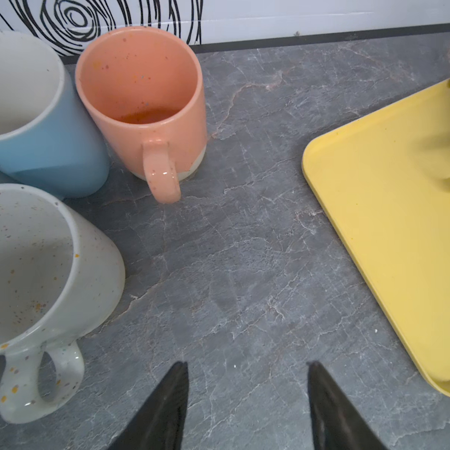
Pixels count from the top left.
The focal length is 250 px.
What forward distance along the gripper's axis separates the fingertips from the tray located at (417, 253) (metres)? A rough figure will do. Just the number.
0.16

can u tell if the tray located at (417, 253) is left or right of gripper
right

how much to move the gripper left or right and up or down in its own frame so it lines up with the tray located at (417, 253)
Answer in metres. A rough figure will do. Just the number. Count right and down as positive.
[0.18, 0.05]

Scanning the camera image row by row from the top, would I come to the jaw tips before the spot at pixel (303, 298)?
no

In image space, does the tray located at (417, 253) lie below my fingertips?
no

